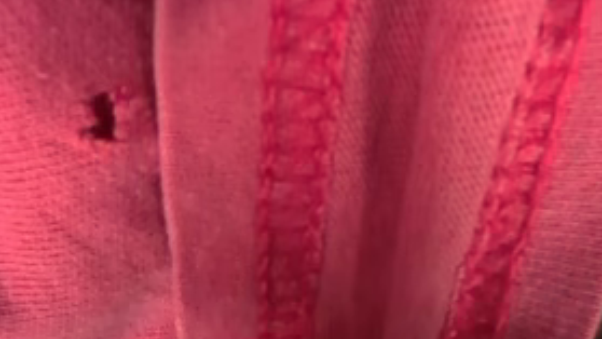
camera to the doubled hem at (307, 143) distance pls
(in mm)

roughly 66mm

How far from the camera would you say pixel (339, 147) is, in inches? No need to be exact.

roughly 3in

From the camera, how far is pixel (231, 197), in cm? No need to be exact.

roughly 7cm

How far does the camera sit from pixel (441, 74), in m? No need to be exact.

roughly 0.06m

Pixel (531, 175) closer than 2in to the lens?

nope

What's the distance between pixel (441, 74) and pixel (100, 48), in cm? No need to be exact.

roughly 3cm

